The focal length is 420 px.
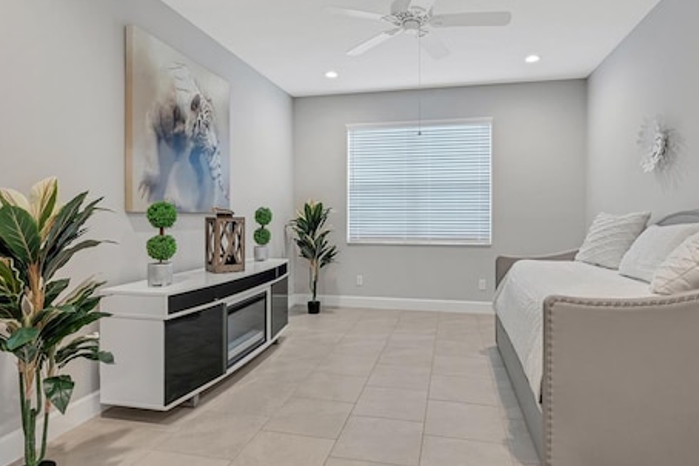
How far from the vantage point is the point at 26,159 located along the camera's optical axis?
2069mm

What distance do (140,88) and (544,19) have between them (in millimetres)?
2835

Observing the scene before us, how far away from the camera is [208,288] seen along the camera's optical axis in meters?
2.60

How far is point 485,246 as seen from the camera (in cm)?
466

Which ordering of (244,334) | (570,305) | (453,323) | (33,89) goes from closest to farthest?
(570,305) → (33,89) → (244,334) → (453,323)

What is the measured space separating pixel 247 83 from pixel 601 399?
3812mm

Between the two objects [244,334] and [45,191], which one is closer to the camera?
[45,191]

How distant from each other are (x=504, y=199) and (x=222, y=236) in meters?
3.09

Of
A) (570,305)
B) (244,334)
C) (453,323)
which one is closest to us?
(570,305)

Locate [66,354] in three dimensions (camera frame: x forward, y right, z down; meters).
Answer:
(1.80, -1.13, 0.49)

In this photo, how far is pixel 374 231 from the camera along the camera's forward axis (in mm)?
5055

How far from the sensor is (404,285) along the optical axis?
16.2ft

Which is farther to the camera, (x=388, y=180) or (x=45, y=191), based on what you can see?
(x=388, y=180)

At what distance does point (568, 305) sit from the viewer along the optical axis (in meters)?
1.57

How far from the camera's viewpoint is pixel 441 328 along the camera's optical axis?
4091mm

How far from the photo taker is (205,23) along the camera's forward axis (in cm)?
321

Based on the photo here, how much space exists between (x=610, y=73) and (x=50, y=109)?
418cm

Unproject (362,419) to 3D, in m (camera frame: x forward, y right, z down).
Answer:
(2.31, 0.08, 1.01)

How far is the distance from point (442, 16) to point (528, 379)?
6.70ft

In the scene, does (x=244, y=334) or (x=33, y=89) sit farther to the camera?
(x=244, y=334)

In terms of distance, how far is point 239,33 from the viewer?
3356mm

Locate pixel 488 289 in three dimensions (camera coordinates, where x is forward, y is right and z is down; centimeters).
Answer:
(465, 160, 64)

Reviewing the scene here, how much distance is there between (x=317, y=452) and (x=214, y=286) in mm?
1182
